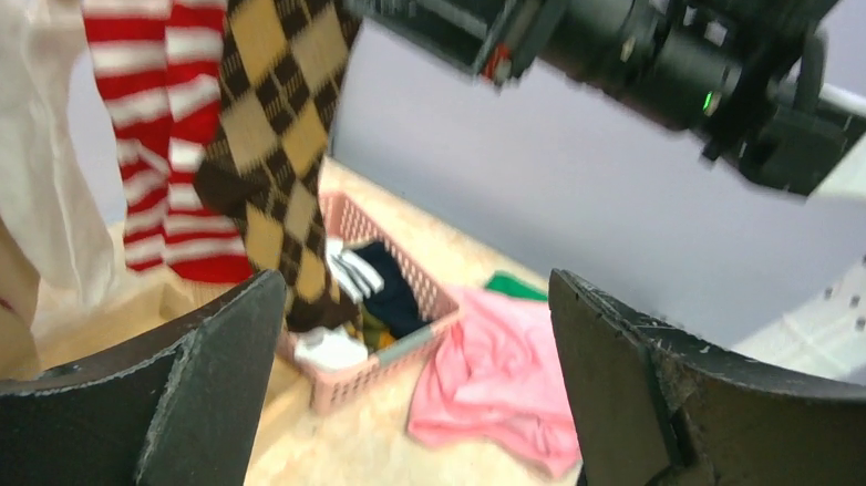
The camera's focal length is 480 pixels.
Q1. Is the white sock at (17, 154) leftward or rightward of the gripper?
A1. Left.

